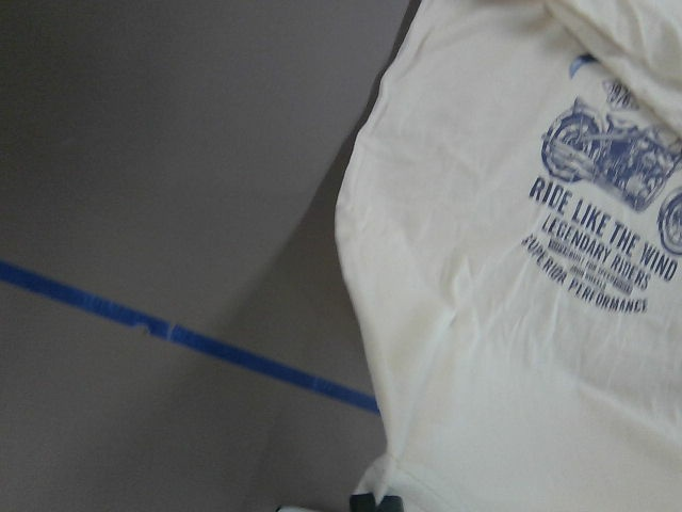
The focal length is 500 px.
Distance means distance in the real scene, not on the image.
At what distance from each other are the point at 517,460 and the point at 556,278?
0.443ft

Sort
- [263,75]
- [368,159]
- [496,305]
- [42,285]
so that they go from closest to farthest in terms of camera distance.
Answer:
[42,285]
[263,75]
[368,159]
[496,305]

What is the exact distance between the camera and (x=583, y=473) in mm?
380

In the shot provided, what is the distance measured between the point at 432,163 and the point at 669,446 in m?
0.304

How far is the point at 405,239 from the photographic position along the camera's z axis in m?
0.326

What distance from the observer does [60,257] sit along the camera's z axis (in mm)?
272

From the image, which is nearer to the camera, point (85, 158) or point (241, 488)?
point (85, 158)

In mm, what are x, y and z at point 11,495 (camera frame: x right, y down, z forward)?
(-184, 132, 274)

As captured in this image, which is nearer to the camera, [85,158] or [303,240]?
[85,158]

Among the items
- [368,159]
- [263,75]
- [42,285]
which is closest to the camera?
[42,285]

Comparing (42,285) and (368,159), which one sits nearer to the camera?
(42,285)

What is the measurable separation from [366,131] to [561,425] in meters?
0.260

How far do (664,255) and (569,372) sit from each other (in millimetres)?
125

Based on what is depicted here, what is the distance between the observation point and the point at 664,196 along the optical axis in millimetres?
392

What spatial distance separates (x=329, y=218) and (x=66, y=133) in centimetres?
15.5

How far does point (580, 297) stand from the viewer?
373 mm

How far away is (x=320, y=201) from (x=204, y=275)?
8.4cm

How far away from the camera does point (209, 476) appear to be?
30.5 centimetres

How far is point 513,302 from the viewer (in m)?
0.352

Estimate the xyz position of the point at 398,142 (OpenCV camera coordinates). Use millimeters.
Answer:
(37, -76, 323)

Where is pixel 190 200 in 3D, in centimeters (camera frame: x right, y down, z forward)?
(-8.8, -3.4, 28.9)

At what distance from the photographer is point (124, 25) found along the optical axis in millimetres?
273

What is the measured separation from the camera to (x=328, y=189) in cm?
31.2
